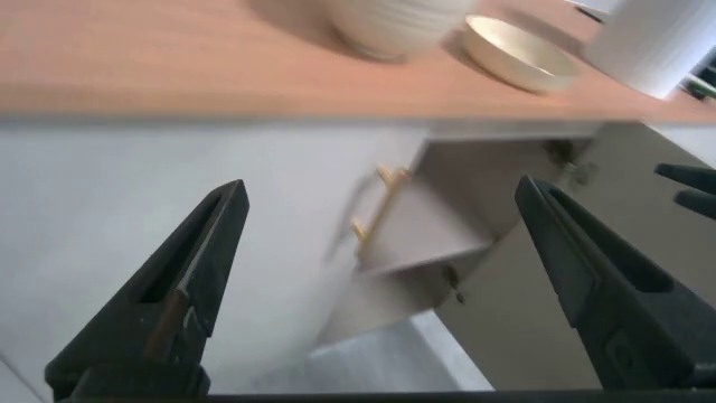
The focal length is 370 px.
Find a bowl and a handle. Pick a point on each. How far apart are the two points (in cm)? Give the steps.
Bowl: at (523, 67), depth: about 38.4 cm
Handle: at (396, 178), depth: about 37.7 cm
Gap across the image: about 17.9 cm
Depth gap = 38.4 - 37.7 = 0.7 cm
Distance = sqrt(gap across the image^2 + depth gap^2) = sqrt(17.9^2 + 0.7^2) = 17.9 cm
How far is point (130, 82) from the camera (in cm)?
18.6
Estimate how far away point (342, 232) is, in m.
0.442
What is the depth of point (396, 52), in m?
0.315
